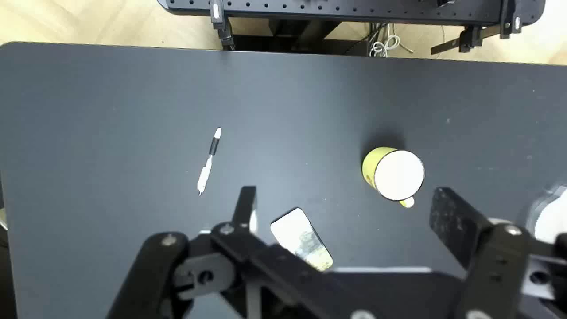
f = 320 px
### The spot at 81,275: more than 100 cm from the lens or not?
no

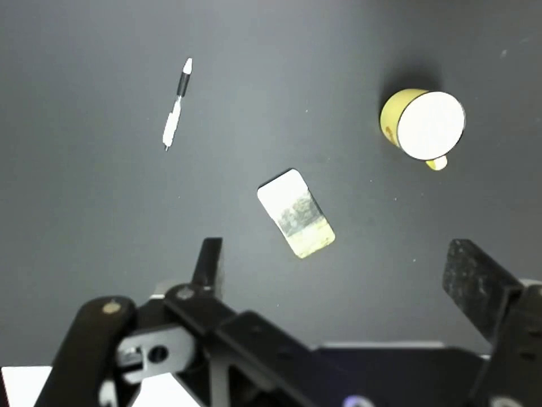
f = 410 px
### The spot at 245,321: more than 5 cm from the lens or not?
yes

